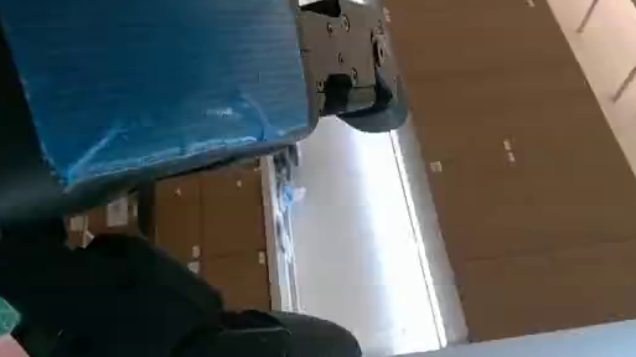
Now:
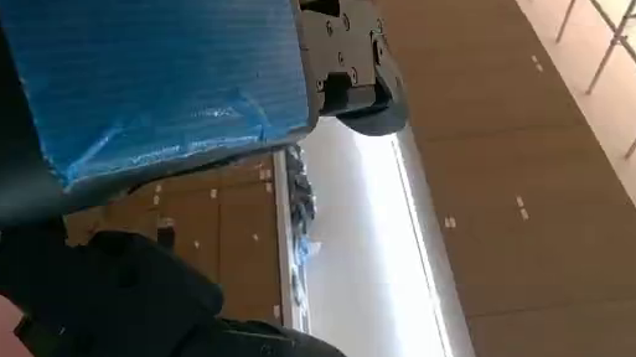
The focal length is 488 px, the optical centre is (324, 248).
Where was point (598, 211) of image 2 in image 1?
[585, 154]
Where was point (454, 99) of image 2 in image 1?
[442, 37]
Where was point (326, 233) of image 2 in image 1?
[311, 179]
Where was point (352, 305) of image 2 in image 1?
[338, 251]
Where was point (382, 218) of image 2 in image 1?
[367, 163]
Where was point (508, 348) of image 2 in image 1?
[492, 292]
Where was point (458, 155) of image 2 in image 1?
[445, 97]
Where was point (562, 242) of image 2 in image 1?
[548, 186]
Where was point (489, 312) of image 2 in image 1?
[474, 257]
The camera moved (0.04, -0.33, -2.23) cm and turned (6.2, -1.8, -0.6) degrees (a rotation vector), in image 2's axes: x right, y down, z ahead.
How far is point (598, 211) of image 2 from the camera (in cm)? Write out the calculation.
Same point in image 1: (585, 154)
Lens distortion: small
Without the rotation = (585, 154) rotated by (-6.2, 1.8, 0.6) degrees = (602, 210)
Disparity in x = 602 − 598 = 4 px, too small to triangulate
Estimated depth ≈ 200.2 cm
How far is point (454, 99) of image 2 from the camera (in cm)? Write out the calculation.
Same point in image 1: (442, 37)
Lens distortion: small
Without the rotation = (442, 37) rotated by (-6.2, 1.8, 0.6) degrees = (455, 97)
Disparity in y = 97 − 99 = -2 px, too small to triangulate
Estimated depth ≈ 238.5 cm
